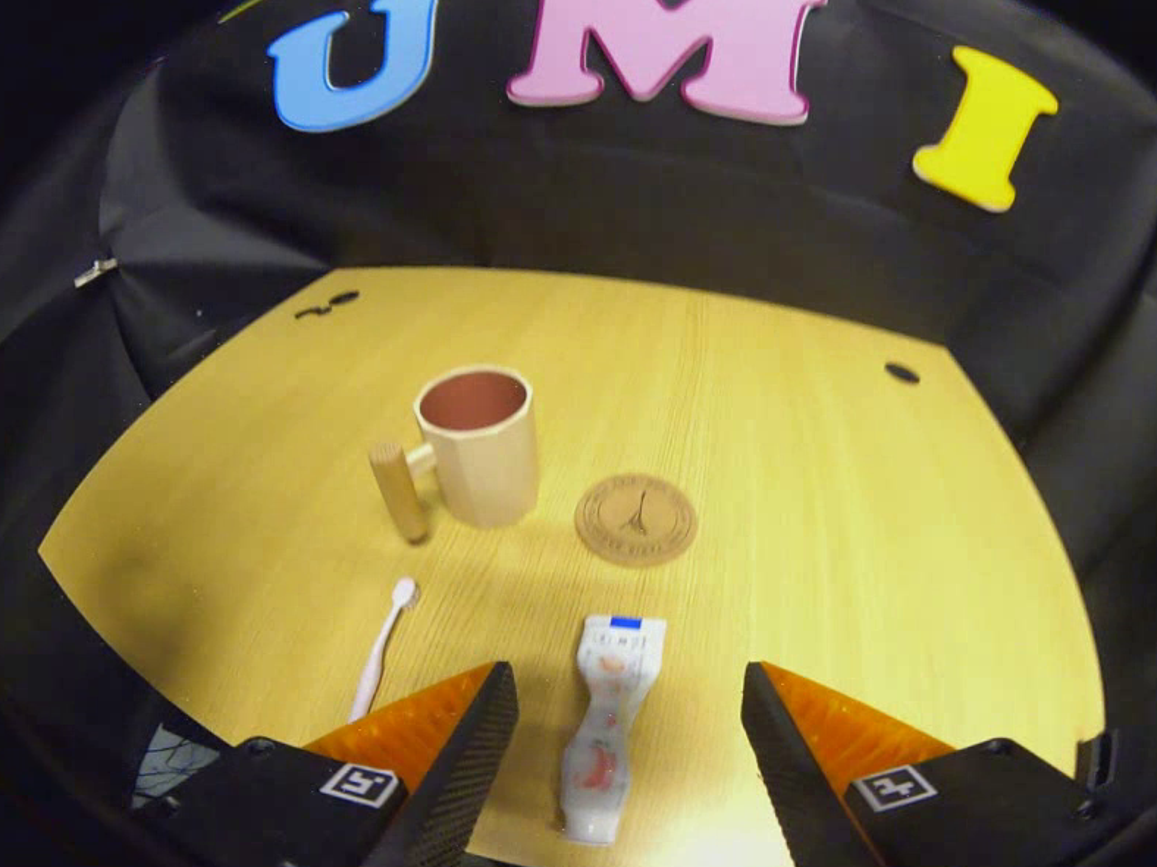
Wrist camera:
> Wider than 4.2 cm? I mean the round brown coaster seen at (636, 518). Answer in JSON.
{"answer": true}
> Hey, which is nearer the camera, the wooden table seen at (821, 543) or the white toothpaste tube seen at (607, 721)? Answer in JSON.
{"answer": "white toothpaste tube"}
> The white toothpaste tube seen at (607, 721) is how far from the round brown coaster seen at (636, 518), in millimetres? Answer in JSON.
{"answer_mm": 170}
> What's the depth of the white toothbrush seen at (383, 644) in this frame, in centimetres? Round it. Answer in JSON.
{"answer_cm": 25}
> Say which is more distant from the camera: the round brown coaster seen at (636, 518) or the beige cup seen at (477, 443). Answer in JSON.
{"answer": "round brown coaster"}
